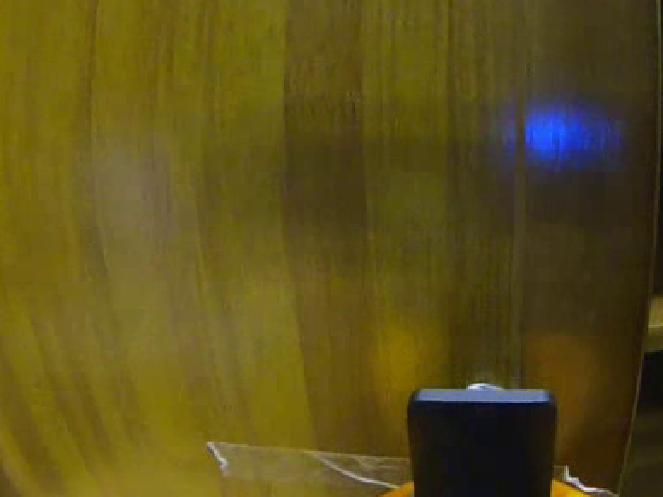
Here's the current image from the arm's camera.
**depth check: the spot at (453, 45) vs the spot at (339, 304), which is farther**
spot at (339, 304)

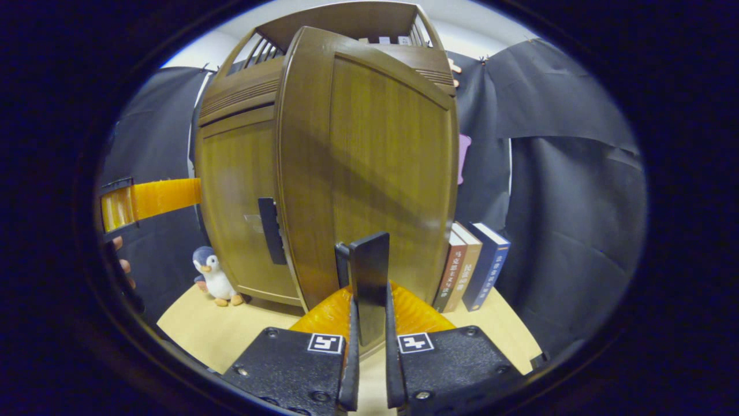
**depth check: the spot at (496, 100) vs the spot at (313, 316), which is farther**
spot at (496, 100)

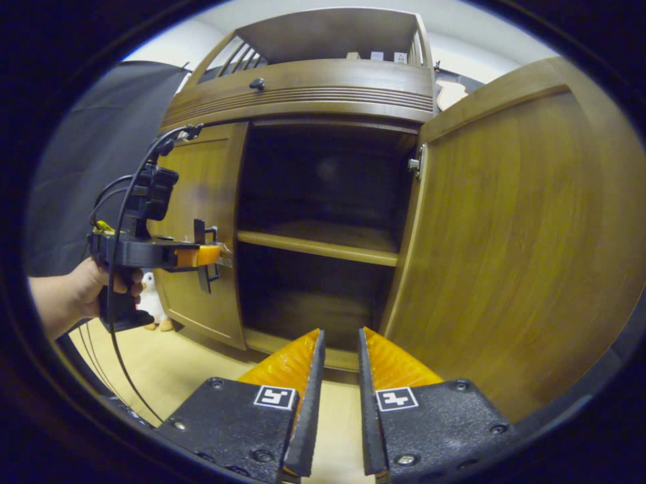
**depth check: the spot at (352, 249) vs the spot at (525, 221), which is farther**
spot at (352, 249)

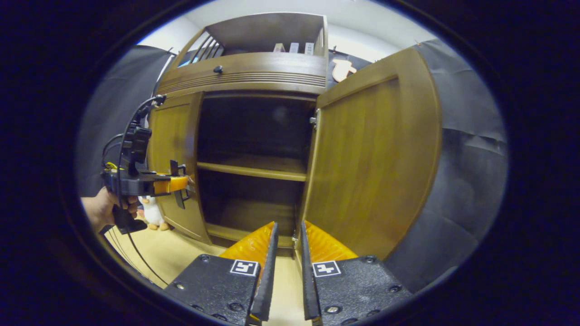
**depth check: the spot at (216, 159) vs the spot at (182, 162), which is farther**
spot at (216, 159)

